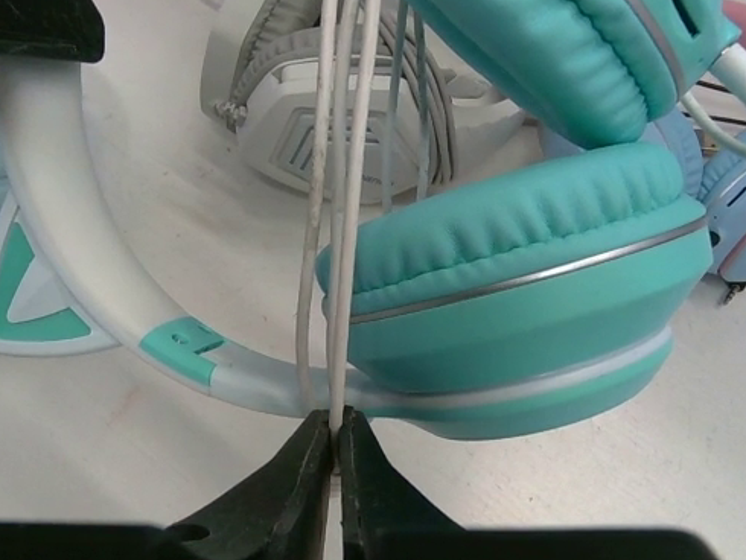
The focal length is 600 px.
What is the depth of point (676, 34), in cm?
11.6
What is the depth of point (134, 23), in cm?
42.3
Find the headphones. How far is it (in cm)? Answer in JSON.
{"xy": [264, 40], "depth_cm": 30.3}
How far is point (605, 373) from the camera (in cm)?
10.8
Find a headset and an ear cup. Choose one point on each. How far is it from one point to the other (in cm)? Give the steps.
Headset: at (515, 299), depth ≈ 9.9 cm
Ear cup: at (501, 343), depth ≈ 10.3 cm
Difference across the image ≈ 0.7 cm
Depth difference = 10.3 − 9.9 = 0.4 cm
Total distance = √(difference across the image² + depth difference²) = √(0.7² + 0.4²) = 0.8 cm
